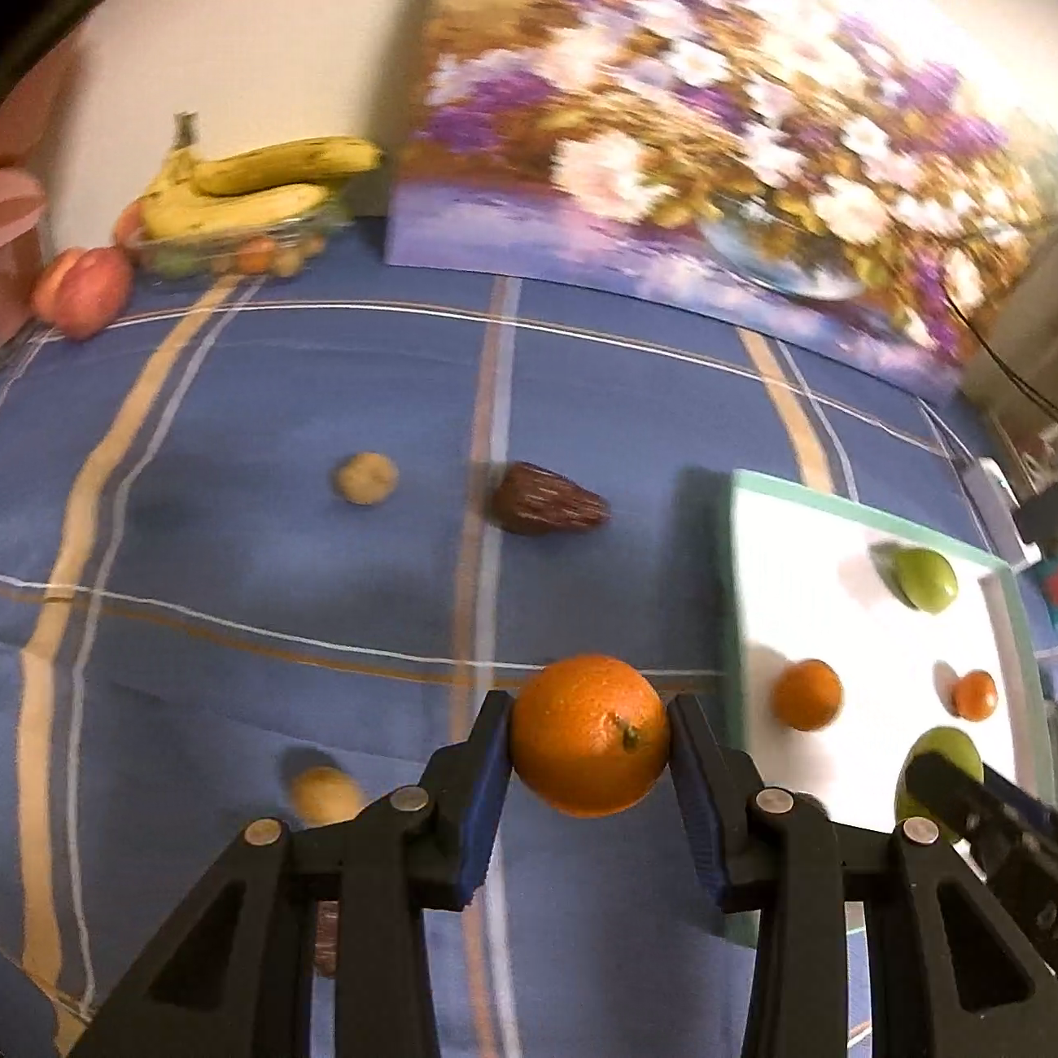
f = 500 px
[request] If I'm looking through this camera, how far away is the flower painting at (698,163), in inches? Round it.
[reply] It's about 10 inches away.
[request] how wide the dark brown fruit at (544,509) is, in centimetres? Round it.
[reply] About 3 centimetres, judging by the image.
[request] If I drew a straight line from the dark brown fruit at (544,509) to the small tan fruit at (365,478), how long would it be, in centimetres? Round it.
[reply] About 8 centimetres.
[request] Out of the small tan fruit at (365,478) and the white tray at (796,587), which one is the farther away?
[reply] My answer is the white tray.
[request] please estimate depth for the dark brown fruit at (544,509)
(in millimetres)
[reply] The dark brown fruit at (544,509) sits about 219 millimetres away.
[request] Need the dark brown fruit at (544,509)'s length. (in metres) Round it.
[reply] Best guess, 0.06 metres.
